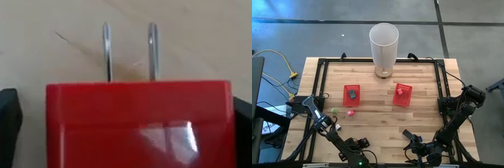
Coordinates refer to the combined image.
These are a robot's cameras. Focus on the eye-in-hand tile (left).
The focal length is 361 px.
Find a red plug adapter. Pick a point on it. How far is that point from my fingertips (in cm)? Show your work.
Where the fingertips would meet: at (112, 108), depth ≈ 11.0 cm
Red plug adapter: at (141, 149), depth ≈ 6.7 cm
Forward = object depth - fingertip depth = 6.7 - 11.0 = -4.3 cm
Right of the fingertips ≈ 0.2 cm
Down from the fingertips ≈ 0.0 cm
Distance = √(forward² + right² + down²) = √((-4.3)² + 0.2² + 0.0²) = 4.3 cm
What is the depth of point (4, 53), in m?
0.076
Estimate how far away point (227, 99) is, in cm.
7.0
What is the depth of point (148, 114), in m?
0.068
